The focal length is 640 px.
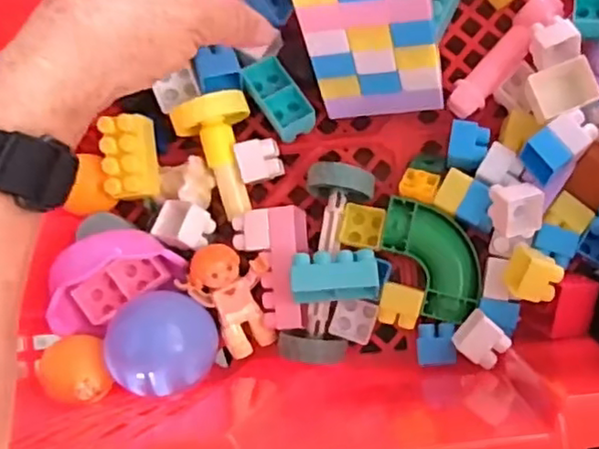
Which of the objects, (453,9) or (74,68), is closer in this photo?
(74,68)

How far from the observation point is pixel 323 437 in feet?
1.12

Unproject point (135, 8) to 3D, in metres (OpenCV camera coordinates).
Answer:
(-0.061, -0.084, 0.277)

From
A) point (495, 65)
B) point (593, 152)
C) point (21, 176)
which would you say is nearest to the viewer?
point (21, 176)

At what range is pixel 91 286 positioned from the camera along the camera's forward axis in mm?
402

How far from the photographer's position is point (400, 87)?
373mm

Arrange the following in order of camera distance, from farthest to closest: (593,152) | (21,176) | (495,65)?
1. (495,65)
2. (593,152)
3. (21,176)

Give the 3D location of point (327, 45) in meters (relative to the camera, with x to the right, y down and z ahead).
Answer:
(0.019, -0.098, 0.361)

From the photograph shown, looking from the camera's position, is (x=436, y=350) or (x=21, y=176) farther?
(x=436, y=350)

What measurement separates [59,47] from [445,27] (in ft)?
0.74

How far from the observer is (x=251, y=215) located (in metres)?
0.38

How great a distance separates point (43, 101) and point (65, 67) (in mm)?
16

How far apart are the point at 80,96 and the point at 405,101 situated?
0.595 feet

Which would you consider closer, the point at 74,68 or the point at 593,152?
the point at 74,68

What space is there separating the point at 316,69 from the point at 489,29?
0.371ft

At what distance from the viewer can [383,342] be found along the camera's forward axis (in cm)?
38.0

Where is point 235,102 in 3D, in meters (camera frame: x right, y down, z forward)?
(-0.034, -0.072, 0.404)

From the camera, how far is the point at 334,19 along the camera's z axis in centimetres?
35.0

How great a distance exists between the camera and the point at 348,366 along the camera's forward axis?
1.234 ft

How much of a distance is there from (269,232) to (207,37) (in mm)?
118

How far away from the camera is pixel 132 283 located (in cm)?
39.8

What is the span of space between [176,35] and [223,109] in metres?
0.12

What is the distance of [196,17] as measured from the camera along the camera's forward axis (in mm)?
294
